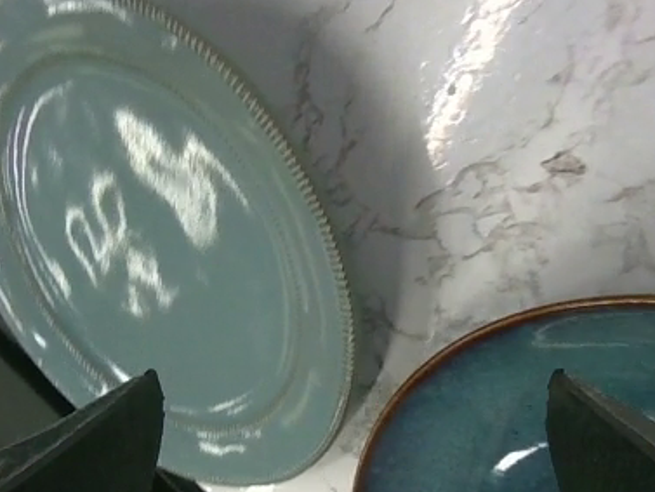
Need depth of the teal plate at pixel x=139, y=232 from the camera. Answer in a sentence.
The camera is separated from the teal plate at pixel x=139, y=232 by 28.5 centimetres.

In terms of distance to the camera, which is greater: point x=238, y=491 or point x=548, y=263? Answer in a sentence.
When point x=238, y=491 and point x=548, y=263 are compared by camera distance, the farther is point x=238, y=491.

How far into the scene is point x=120, y=378, counting from the camera? Answer in a sentence.
As far as I can tell, point x=120, y=378 is 32.8 centimetres from the camera.

